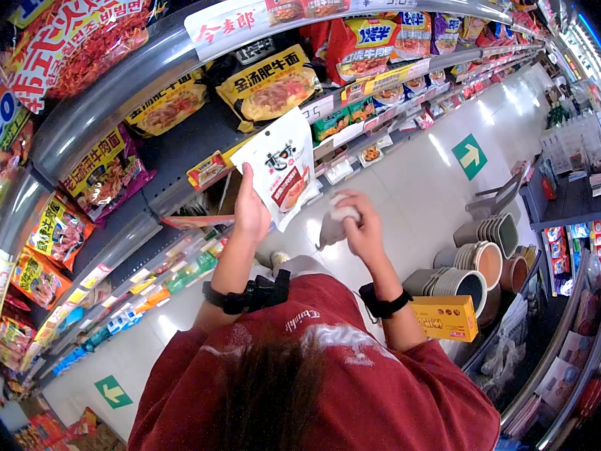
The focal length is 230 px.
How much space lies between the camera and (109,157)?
266 millimetres

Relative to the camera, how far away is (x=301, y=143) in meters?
0.337

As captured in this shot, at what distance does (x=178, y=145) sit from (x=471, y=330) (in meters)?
1.132

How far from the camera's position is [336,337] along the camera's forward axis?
240mm

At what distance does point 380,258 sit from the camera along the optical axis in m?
0.360

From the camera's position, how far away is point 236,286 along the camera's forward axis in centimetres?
31.3

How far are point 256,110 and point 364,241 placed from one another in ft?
0.880

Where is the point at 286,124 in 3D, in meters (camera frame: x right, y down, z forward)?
(-0.020, -0.146, 0.311)

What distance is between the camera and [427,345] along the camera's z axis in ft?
0.996

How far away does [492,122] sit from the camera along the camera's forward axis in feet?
4.999

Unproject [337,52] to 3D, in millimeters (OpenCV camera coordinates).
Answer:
(64, -289, 303)

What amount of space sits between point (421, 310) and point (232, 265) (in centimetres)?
96.9

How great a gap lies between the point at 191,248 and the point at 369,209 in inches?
27.16

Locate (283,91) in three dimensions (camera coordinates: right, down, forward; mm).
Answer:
(-26, -213, 324)

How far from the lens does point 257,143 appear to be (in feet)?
0.990

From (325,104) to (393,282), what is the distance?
0.341 metres

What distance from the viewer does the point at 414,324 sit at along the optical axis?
1.115 ft
